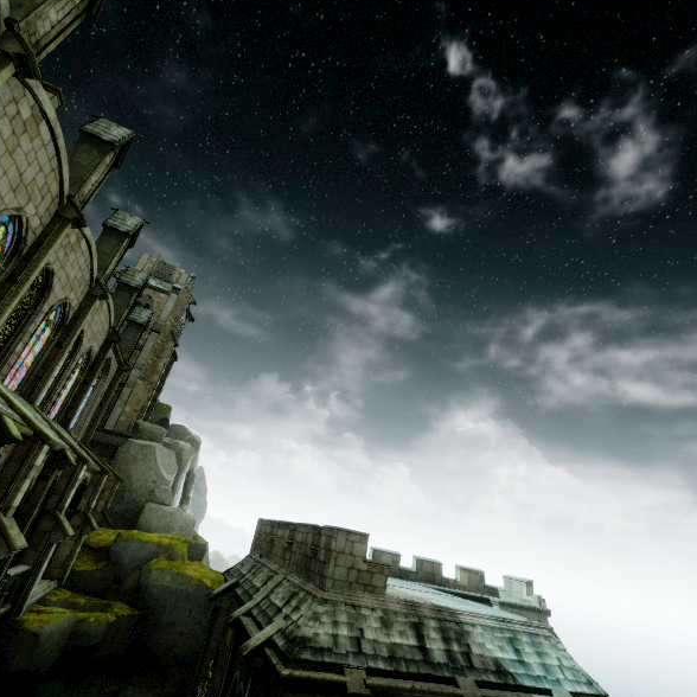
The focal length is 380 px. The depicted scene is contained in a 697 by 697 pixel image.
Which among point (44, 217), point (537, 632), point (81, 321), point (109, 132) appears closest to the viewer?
point (44, 217)

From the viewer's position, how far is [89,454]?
70.0ft

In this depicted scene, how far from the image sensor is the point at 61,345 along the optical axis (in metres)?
17.6

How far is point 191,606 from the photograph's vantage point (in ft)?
66.5

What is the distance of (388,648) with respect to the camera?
11.7 m

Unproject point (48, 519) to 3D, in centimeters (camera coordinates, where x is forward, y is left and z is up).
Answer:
(1520, 1205, -683)

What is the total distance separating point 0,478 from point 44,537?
628 cm

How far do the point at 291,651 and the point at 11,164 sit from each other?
1579 cm

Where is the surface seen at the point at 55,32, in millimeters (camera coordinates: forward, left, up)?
(10248, 8109, 8727)

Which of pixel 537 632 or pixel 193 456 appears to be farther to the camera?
pixel 193 456

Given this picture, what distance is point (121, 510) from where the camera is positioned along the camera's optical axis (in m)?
27.6

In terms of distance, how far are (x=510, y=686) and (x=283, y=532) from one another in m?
10.9

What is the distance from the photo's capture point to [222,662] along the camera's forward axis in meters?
16.4

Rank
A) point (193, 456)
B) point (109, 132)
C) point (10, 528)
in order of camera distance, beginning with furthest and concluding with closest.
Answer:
point (193, 456)
point (109, 132)
point (10, 528)

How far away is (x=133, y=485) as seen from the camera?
28.4 metres

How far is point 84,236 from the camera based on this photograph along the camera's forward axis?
16.5 meters

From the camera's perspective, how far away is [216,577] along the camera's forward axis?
2231cm

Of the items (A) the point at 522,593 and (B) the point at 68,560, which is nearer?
(B) the point at 68,560

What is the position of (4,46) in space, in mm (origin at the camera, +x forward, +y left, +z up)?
(8728, 8107, 7102)

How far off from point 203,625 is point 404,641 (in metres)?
13.3

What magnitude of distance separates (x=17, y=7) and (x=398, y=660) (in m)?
20.2

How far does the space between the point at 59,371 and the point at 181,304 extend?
18.3m

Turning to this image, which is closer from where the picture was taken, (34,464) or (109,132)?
(34,464)
